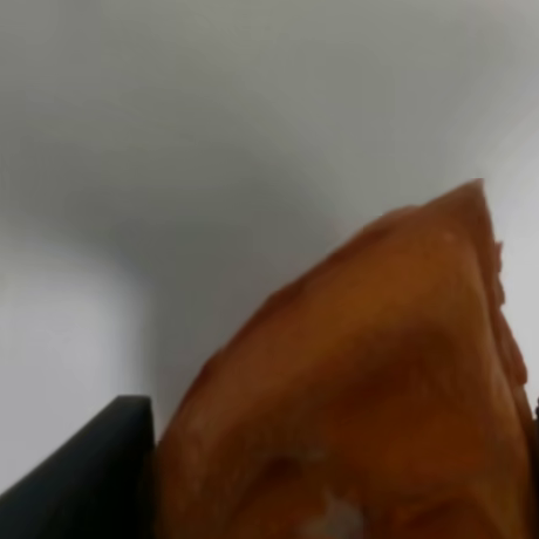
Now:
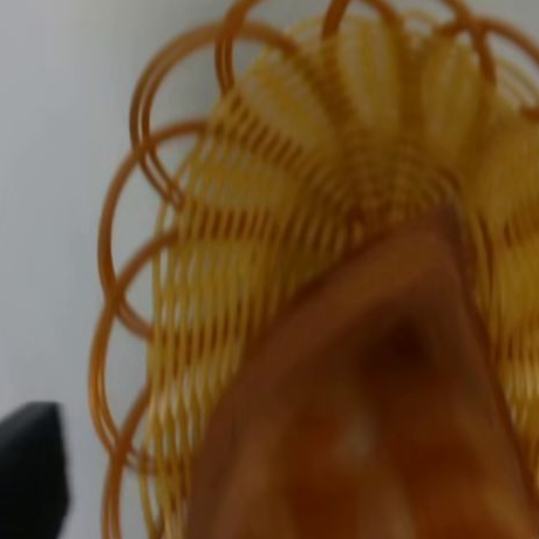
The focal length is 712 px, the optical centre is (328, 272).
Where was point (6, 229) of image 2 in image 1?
out of view
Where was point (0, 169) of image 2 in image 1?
out of view
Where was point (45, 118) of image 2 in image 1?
out of view
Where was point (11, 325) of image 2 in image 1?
out of view
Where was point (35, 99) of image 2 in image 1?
out of view
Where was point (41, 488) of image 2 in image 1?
on the gripper
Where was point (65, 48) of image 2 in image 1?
out of view
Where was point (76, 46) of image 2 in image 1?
out of view
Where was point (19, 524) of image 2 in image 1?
on the gripper
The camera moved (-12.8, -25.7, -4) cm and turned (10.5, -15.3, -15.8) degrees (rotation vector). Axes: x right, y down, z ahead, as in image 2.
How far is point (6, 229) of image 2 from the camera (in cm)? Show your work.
Match in image 1: out of view, so can't triangulate
Depth by eye ≈ 19.9 cm
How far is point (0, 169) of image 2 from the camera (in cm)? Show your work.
Match in image 1: out of view, so can't triangulate
Depth by eye ≈ 19.8 cm
